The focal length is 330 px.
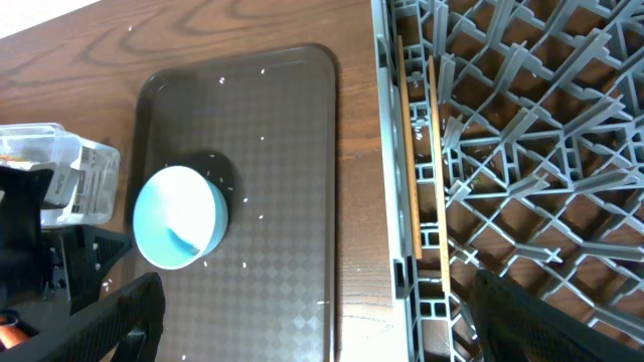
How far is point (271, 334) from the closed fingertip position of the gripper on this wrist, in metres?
0.315

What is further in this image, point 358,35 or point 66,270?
point 358,35

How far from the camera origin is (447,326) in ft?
1.035

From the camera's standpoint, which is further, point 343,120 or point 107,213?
point 107,213

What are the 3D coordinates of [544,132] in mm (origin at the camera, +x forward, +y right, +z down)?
(306, 214, -45)

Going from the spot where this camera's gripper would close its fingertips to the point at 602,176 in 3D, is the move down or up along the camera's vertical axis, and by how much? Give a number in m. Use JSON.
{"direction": "up", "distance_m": 0.037}

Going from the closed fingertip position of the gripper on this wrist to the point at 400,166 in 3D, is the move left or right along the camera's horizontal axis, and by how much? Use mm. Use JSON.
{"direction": "right", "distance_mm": 72}

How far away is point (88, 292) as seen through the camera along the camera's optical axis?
0.312 meters

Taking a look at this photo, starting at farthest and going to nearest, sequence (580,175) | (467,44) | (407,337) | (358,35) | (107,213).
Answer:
(107,213), (358,35), (467,44), (580,175), (407,337)

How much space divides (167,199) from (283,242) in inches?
6.60

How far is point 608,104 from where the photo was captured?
9.08 inches

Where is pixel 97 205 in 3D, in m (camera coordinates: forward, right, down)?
(0.446, -0.306, 0.036)

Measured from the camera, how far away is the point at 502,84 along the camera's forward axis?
12.13 inches

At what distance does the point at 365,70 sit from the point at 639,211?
29.1 centimetres

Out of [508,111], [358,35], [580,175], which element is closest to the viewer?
[580,175]

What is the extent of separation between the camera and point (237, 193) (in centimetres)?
41.3

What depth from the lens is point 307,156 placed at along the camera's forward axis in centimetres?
39.1

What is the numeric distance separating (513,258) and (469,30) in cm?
23.5

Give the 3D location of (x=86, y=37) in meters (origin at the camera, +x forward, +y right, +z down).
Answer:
(0.555, -0.400, -0.243)

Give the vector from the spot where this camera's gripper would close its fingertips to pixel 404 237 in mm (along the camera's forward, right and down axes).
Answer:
(172, 70, 13)

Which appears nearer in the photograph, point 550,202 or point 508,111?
point 550,202

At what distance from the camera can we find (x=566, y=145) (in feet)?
0.997

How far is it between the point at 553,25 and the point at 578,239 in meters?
0.199

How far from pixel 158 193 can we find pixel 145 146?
0.315 feet

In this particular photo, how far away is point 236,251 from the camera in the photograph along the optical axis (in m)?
0.401

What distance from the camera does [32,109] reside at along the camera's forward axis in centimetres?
56.9

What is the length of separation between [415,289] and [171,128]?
1.248ft
